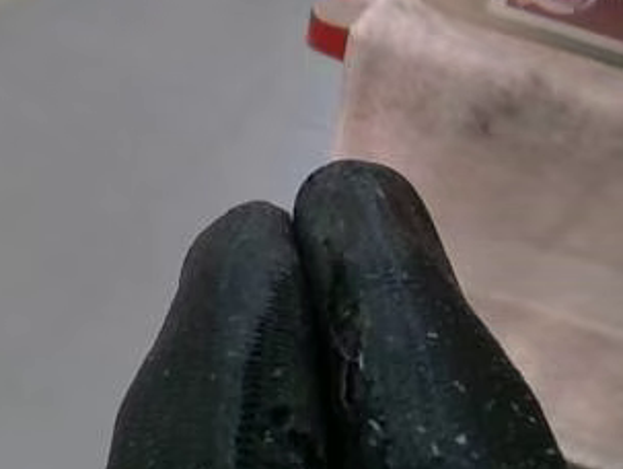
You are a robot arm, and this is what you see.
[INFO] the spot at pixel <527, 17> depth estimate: 0.415 meters
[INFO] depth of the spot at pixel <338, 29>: 0.428 meters
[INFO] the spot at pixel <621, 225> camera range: 0.417 meters
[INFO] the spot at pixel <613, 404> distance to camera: 0.479 meters
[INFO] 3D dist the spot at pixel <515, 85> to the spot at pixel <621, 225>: 0.084 meters
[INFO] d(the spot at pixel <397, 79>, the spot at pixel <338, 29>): 0.041 meters
